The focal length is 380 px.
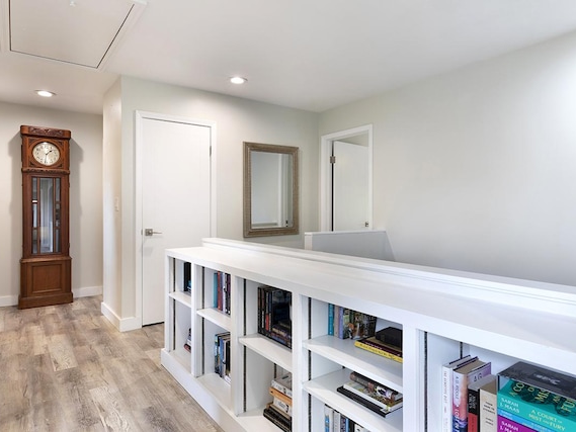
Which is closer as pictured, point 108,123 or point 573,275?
point 573,275

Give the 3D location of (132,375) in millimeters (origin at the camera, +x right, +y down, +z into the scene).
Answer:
(-1011, 1039, 2524)

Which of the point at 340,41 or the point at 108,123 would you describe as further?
the point at 108,123

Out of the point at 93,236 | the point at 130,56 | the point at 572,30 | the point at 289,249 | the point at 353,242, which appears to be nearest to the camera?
the point at 289,249

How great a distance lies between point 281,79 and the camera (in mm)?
3637

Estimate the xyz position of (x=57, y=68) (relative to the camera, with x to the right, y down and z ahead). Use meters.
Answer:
(-1.98, -1.27, 3.35)

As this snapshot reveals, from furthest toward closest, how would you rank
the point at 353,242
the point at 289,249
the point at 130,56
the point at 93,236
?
the point at 93,236 > the point at 353,242 > the point at 130,56 > the point at 289,249

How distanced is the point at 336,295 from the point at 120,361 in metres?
2.14

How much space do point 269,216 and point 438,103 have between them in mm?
2171

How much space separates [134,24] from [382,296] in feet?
7.82

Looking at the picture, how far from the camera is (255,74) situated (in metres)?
3.49

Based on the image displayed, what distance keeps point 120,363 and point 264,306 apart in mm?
1501

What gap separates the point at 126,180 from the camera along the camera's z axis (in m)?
3.49

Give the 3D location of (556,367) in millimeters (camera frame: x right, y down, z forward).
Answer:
(548, 310, 774)

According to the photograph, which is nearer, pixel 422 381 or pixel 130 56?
pixel 422 381

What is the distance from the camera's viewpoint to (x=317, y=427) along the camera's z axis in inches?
59.2

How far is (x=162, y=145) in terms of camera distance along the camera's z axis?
12.1 feet

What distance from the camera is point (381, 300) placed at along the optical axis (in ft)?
3.85

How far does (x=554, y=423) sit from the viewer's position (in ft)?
2.78

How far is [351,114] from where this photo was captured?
14.5 feet

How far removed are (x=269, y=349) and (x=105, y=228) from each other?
9.57ft

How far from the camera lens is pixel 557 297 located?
39.3 inches

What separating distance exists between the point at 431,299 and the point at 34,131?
465 cm
